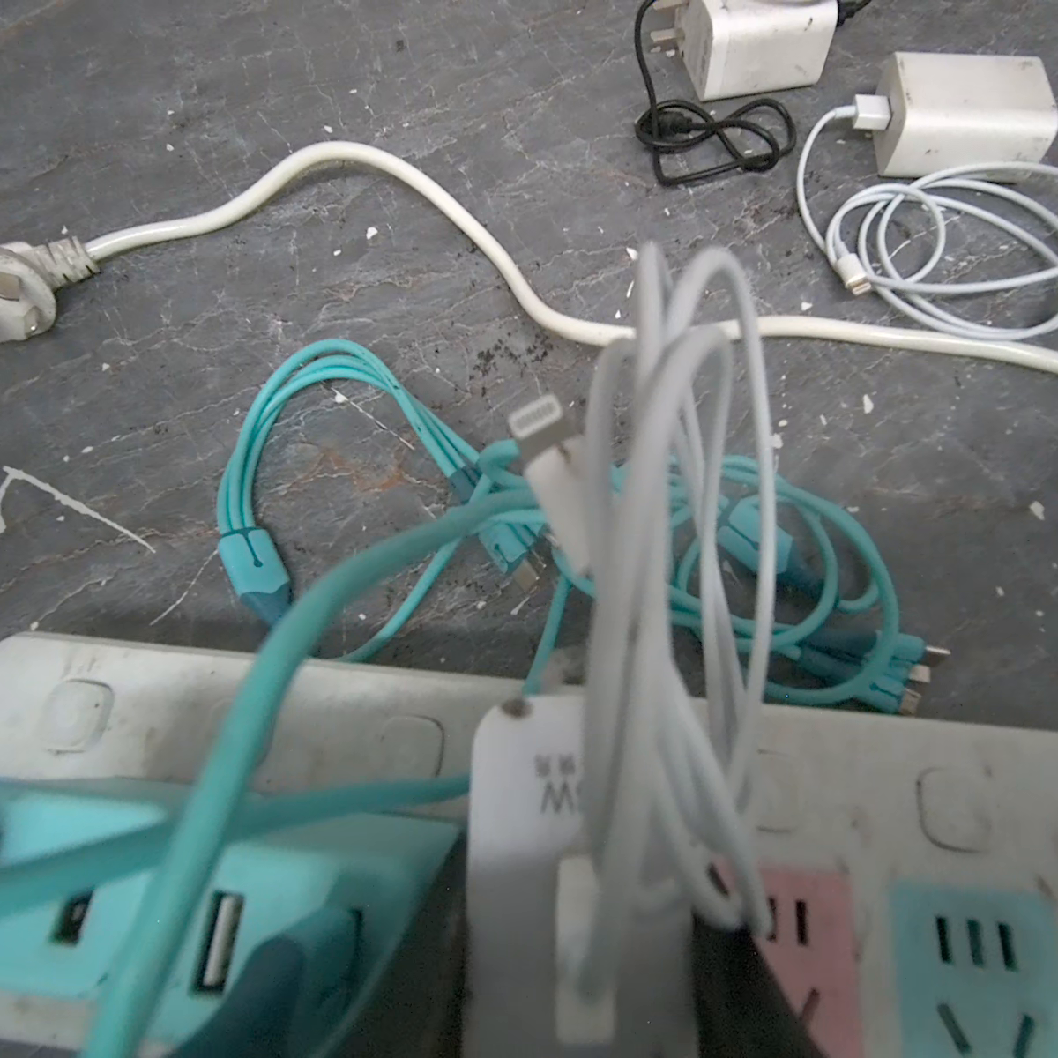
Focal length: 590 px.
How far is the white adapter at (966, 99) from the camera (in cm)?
23.3
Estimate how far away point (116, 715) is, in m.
0.145
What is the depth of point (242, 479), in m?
0.198
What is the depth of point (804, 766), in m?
0.134
